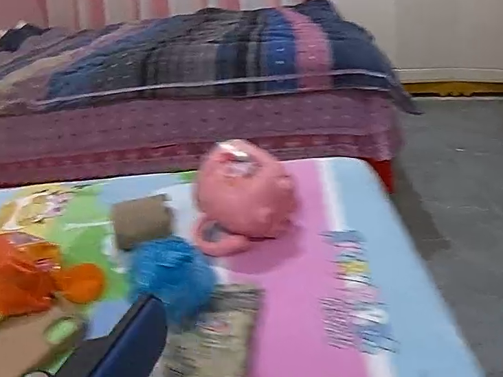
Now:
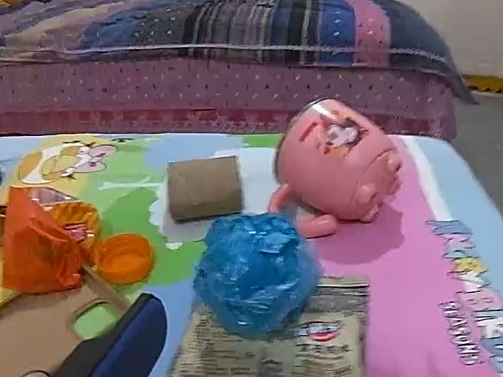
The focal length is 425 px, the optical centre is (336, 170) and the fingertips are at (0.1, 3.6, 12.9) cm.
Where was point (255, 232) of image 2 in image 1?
[157, 251]
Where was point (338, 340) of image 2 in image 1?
[229, 330]
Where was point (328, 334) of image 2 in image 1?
[223, 326]
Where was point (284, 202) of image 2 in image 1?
[205, 228]
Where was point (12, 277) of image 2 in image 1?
out of view
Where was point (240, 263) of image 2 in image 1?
[148, 276]
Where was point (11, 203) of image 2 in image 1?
out of view
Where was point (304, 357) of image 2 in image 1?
[203, 343]
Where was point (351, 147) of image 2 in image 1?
[250, 178]
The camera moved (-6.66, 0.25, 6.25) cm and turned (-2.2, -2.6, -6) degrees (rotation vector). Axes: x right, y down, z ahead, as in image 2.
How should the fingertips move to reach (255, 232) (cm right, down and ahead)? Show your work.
In image 1: (157, 251)
Lens distortion: too large to triangulate
Depth ≈ 19.2 cm
Right of the camera = (x - centre x) × depth / focal length = (255 - 336) × 19.2 / 425 = -3.7 cm
Down from the camera = (y - centre y) × depth / focal length = (232 - 170) × 19.2 / 425 = 2.8 cm
Offset = (right, down, depth) - fingertips = (-3.7, 2.8, 19.2) - (0.1, 3.6, 12.9) = (-3.8, -0.8, 6.3) cm
Between the fingers? no
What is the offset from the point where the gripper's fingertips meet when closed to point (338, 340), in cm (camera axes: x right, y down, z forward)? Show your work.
In image 1: (229, 330)
Lens distortion: too large to triangulate
Depth ≈ 19.3 cm
Right of the camera ≈ 0.1 cm
Down from the camera ≈ 8.2 cm
Offset = (right, down, depth) - fingertips = (0.1, 8.2, 19.3) - (0.1, 3.6, 12.9) = (0.0, 4.6, 6.4) cm
Between the fingers? no
